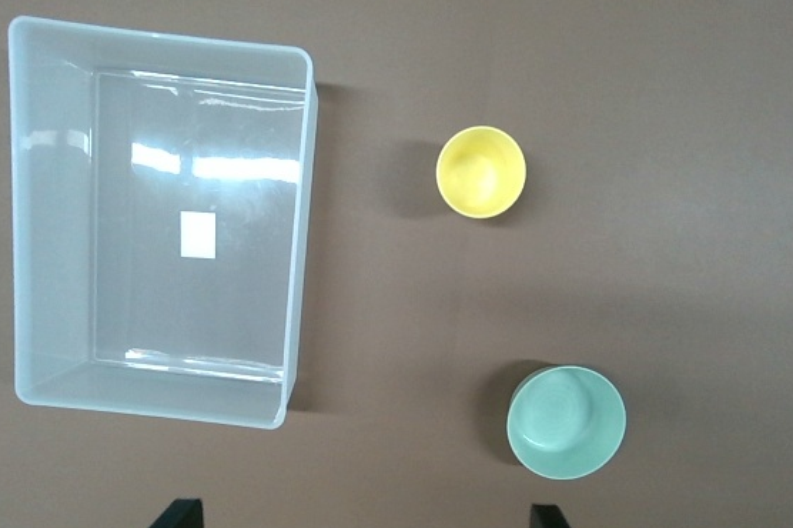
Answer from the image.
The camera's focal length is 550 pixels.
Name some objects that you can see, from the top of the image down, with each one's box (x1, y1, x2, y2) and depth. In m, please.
1. clear plastic bin: [9, 17, 318, 428], 0.551 m
2. yellow bowl: [436, 126, 526, 218], 0.543 m
3. mint green bowl: [508, 365, 626, 479], 0.598 m

